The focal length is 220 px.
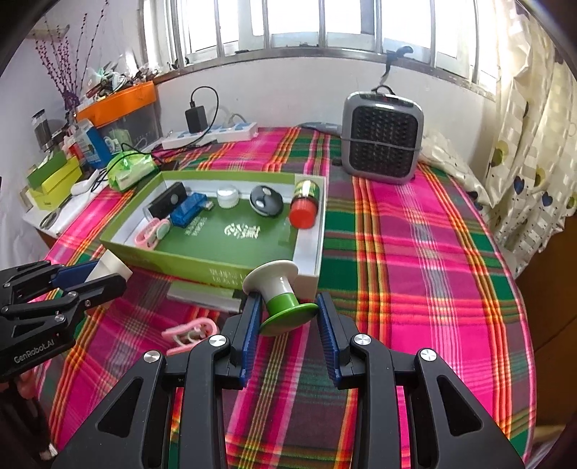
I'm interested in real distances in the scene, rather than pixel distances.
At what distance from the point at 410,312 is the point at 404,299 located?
0.014 meters

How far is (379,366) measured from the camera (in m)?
0.062

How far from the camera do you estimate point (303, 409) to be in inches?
4.70

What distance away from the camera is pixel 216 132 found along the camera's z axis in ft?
1.524

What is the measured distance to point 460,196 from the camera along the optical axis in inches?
11.37

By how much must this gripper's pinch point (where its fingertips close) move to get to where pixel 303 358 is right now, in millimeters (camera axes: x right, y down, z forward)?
(11, 49, 18)

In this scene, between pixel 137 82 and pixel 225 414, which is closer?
pixel 225 414

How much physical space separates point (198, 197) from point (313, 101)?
40.9 cm

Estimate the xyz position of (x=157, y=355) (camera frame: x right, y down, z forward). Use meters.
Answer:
(-0.048, 0.042, 0.064)

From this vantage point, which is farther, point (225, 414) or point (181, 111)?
point (181, 111)

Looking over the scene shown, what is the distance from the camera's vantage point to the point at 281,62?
418 millimetres

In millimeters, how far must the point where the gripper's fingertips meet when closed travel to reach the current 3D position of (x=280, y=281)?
21

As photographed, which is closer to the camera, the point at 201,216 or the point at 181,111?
the point at 201,216

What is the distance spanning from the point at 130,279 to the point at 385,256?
27.8 cm

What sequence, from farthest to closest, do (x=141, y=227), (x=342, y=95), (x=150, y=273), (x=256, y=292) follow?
(x=342, y=95) > (x=141, y=227) > (x=150, y=273) > (x=256, y=292)

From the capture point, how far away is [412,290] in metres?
0.178

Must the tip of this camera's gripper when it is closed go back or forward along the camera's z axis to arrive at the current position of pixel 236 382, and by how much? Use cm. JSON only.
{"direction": "back", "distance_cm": 6.4}

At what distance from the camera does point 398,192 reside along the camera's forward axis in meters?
0.292

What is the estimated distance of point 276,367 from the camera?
0.143 m

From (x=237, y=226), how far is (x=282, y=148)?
245 mm

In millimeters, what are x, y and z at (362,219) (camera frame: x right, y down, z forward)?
(89, -26, 249)

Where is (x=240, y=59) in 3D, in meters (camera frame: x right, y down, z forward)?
(-0.121, -0.480, 0.427)

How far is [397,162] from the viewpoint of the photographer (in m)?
0.274

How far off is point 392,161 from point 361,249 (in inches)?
6.03

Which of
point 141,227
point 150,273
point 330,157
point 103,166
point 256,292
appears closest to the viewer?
point 256,292

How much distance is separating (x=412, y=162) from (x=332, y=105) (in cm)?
31.4

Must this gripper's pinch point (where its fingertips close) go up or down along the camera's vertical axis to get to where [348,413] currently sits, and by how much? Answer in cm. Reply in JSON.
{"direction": "down", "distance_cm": 8.0}
